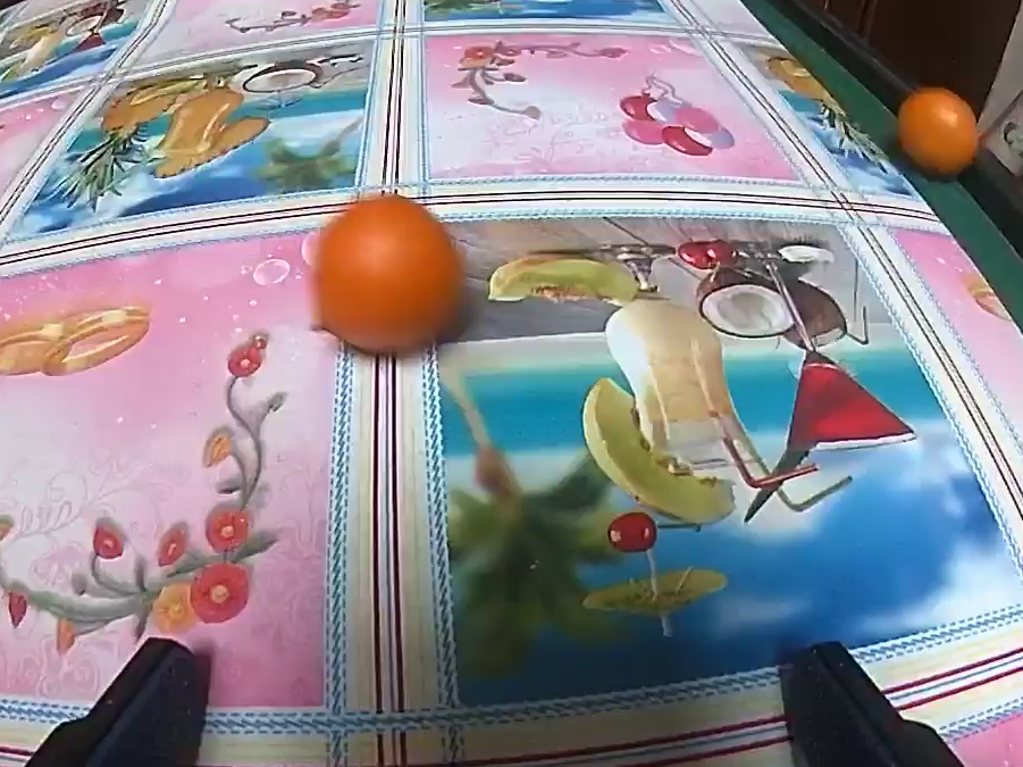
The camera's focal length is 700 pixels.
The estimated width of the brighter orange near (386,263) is 32 millimeters.
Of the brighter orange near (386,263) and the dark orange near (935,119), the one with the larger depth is the dark orange.
